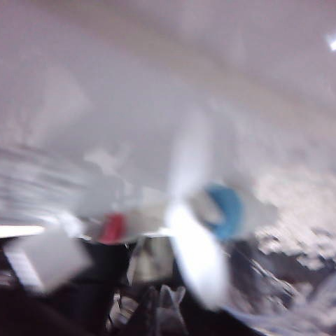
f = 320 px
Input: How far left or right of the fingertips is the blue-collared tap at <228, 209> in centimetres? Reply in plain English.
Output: Around 2.6 centimeters right.
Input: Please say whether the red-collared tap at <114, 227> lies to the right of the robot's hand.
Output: no
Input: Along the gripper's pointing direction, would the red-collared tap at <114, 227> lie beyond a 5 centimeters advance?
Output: yes
